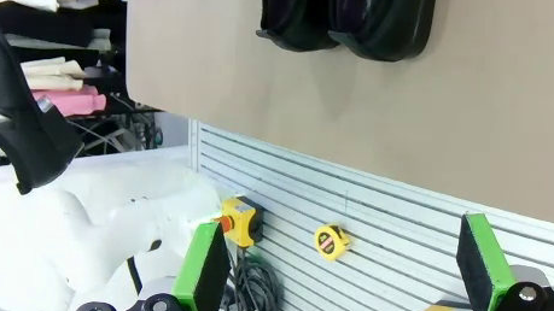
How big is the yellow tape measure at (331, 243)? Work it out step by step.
Real size: about 5.8 cm
Endpoints: (321, 227), (340, 255)
Size in pixels = sqrt((340 - 321)^2 + (255 - 227)^2) = 34 px
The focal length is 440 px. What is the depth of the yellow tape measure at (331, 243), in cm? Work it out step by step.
Distance = focal length * real size / size in pixels = 440 * 5.8 / 34 = 75.1 cm
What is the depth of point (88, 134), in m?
2.990
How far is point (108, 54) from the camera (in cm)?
172.0
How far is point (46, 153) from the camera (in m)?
0.409
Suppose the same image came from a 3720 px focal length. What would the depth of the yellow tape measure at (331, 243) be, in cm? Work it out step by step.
Distance = focal length * real size / size in pixels = 3720 * 5.8 / 34 = 634.6 cm
